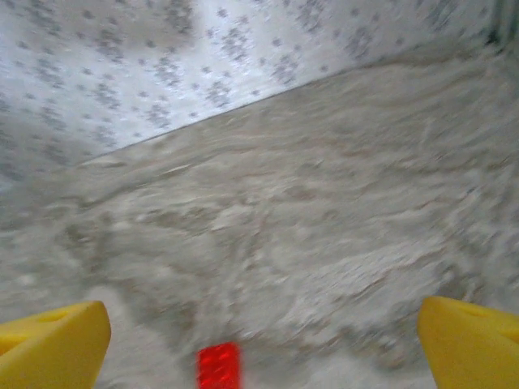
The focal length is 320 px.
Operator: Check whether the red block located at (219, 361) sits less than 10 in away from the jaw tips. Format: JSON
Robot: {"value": true}
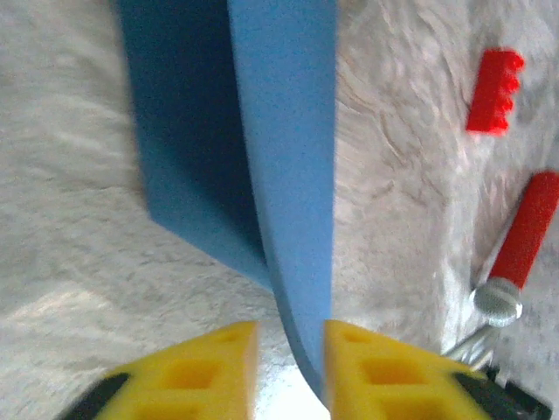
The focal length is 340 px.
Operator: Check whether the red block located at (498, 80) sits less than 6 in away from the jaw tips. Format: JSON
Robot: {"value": false}
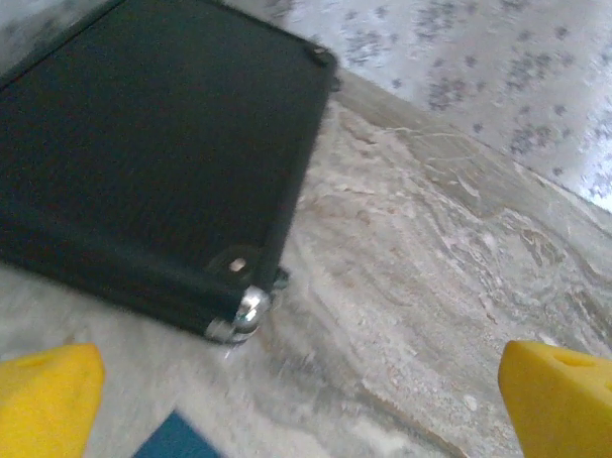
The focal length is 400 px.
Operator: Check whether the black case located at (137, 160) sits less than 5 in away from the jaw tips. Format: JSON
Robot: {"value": false}
